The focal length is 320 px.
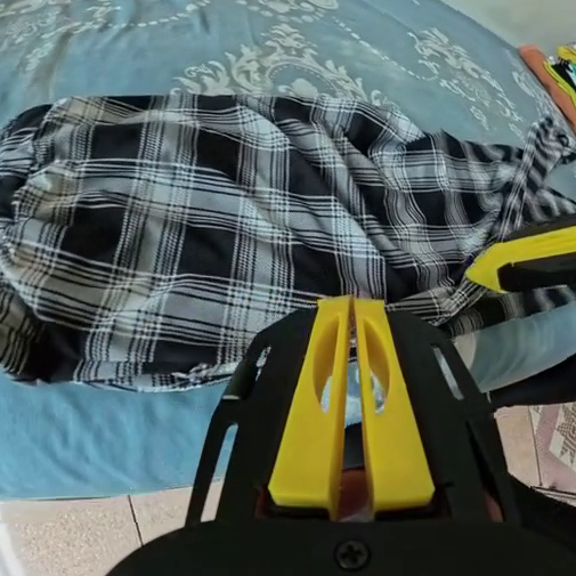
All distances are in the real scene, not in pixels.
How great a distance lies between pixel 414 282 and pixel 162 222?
214 mm

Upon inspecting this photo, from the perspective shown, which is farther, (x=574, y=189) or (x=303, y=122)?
(x=574, y=189)

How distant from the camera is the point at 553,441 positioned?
0.98 metres

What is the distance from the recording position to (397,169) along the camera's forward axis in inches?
12.60

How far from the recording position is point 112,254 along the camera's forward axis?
20.6 cm

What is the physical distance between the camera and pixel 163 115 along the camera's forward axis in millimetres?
262

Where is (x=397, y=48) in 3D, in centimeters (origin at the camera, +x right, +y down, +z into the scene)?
(18.2, -45.7, 48.7)

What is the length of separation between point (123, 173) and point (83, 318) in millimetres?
109

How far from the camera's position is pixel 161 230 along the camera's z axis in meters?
0.22

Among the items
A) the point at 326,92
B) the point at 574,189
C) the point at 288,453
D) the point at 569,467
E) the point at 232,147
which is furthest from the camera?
the point at 569,467

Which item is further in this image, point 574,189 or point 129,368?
point 574,189

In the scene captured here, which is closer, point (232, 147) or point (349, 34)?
point (232, 147)

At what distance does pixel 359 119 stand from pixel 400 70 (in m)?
0.26

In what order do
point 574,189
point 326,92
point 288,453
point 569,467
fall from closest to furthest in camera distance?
point 288,453
point 326,92
point 574,189
point 569,467

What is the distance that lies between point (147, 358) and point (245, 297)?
0.256ft

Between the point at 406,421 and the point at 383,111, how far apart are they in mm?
361

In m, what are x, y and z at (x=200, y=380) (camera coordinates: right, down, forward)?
(-0.059, 0.059, 0.204)

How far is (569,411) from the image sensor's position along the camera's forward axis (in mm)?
1061

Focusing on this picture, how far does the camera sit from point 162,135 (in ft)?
0.78

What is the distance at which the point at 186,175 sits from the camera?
23.9 centimetres

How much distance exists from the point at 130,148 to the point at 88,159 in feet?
0.11

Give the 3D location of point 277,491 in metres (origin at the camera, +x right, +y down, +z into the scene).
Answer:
(-0.004, 0.043, 0.060)

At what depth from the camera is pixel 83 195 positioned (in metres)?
0.21
